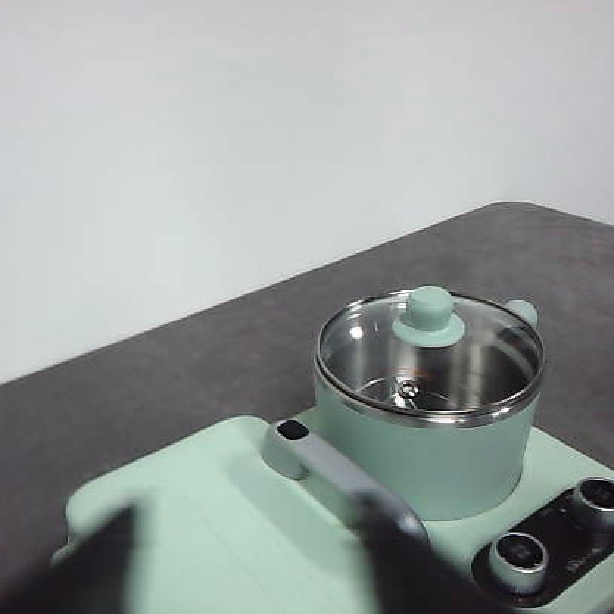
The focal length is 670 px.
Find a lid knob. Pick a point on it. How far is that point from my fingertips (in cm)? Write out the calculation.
Where the fingertips would meet: pixel (254, 514), depth ~ 12.3 cm
Lid knob: pixel (430, 324), depth ~ 45.1 cm
Forward = object depth - fingertip depth = 45.1 - 12.3 = 32.8 cm
Right of the fingertips ~ 12.1 cm
Down from the fingertips ~ -4.9 cm
Total distance = sqrt(forward**2 + right**2 + down**2) = sqrt(32.8**2 + 12.1**2 + (-4.9)**2) = 35.3 cm
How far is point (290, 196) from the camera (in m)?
0.87
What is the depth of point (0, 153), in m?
0.65
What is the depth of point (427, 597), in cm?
8.7
